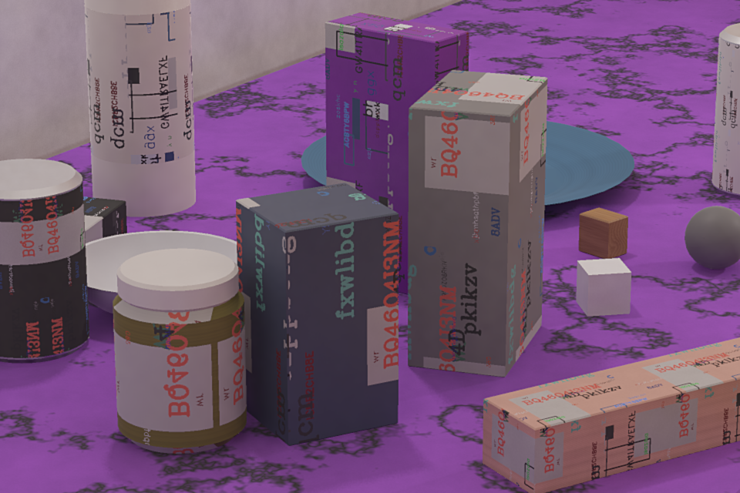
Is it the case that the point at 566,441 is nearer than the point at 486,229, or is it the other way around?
the point at 566,441

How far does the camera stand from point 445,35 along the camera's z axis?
144.2cm

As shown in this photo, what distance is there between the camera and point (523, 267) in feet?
4.51

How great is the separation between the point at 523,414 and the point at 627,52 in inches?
37.89

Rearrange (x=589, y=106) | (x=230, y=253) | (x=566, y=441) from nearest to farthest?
(x=566, y=441) < (x=230, y=253) < (x=589, y=106)

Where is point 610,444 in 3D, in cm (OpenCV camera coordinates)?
(12.9, 10.6, 121.7)

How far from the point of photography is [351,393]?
1271 mm

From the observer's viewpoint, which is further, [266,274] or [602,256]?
[602,256]

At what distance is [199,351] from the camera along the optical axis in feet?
4.03

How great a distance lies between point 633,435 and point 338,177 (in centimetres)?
35.6

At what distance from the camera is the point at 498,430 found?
1219 millimetres

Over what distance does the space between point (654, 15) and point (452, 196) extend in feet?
3.21

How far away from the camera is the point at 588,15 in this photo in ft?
7.41

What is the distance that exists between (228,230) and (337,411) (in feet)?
1.23

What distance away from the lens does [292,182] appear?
1.73 m

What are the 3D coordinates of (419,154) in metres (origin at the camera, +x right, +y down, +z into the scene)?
(0.029, -0.054, 1.328)

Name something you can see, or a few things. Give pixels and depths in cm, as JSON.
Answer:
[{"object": "ball", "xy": [714, 237], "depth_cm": 151.7}, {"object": "box", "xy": [475, 221], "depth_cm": 133.1}]

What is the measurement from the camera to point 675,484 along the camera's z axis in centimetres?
121.3
